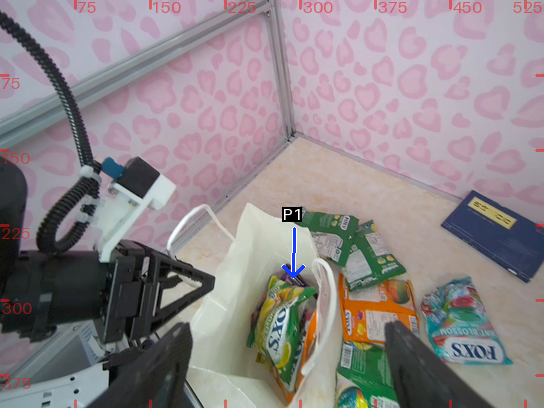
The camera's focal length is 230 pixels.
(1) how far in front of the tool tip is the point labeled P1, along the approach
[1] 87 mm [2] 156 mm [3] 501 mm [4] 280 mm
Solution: [4]
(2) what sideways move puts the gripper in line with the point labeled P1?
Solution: 19 mm to the right.
